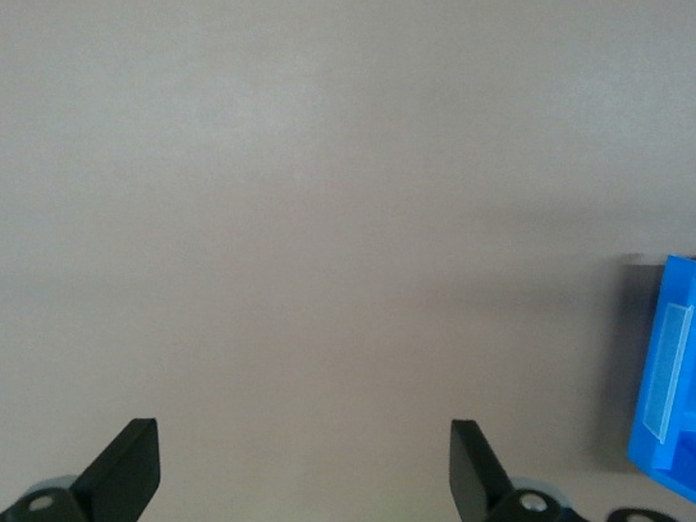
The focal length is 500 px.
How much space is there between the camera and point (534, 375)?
1.987ft

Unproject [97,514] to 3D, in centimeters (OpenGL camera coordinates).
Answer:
(-5.9, -5.9, -11.3)

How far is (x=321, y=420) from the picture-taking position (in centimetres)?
64.2

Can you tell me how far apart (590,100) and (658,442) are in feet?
1.231

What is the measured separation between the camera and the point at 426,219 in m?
0.578

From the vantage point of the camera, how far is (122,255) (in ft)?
2.034

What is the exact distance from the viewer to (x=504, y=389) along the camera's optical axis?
0.612m

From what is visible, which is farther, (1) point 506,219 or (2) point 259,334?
(2) point 259,334

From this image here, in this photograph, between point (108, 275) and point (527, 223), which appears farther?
point (108, 275)

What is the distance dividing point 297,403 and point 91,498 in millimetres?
544

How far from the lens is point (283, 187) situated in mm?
585

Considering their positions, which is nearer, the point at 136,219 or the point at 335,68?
the point at 335,68

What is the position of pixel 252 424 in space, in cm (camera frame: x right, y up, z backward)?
(-12.7, -21.7, -65.2)

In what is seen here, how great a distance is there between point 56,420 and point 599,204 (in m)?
0.756

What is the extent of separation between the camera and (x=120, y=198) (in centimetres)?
60.5

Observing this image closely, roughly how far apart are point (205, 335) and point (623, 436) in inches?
21.17

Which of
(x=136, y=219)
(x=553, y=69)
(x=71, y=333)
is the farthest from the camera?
(x=71, y=333)

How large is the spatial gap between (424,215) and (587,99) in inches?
8.37

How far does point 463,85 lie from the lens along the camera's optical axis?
544 mm

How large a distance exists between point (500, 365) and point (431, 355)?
0.276 ft

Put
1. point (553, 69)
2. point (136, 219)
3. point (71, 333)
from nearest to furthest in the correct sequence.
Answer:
point (553, 69), point (136, 219), point (71, 333)

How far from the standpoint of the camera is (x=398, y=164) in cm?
56.8

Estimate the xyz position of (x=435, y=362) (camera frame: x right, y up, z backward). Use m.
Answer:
(0.108, -0.125, -0.612)
